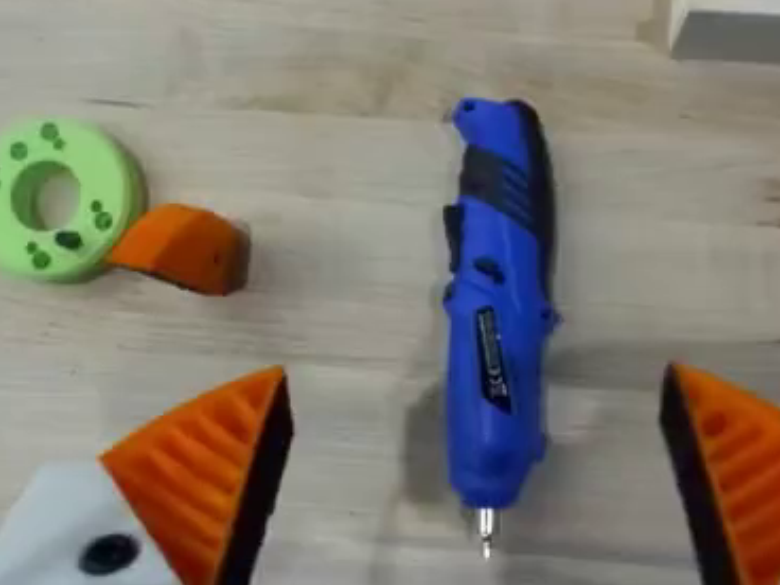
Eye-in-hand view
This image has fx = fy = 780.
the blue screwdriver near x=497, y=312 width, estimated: 2.1 inches
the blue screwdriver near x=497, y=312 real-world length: 7.9 inches
